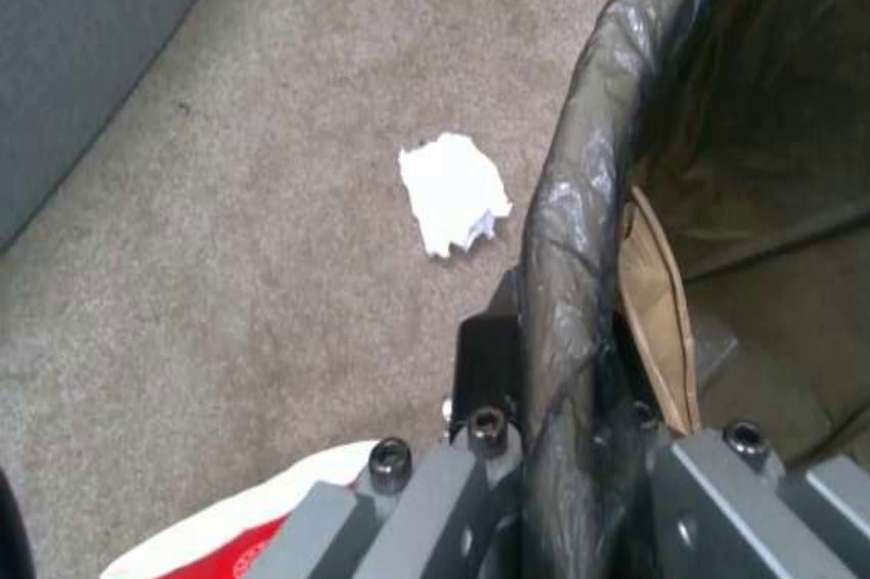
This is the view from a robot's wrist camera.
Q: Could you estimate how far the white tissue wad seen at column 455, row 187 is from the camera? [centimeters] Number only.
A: 49.4
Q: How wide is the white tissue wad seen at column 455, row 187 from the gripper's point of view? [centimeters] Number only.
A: 9.0
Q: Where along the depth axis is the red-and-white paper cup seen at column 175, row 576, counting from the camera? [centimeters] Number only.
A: 29.6
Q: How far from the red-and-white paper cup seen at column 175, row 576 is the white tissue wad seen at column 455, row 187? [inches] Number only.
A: 12.7
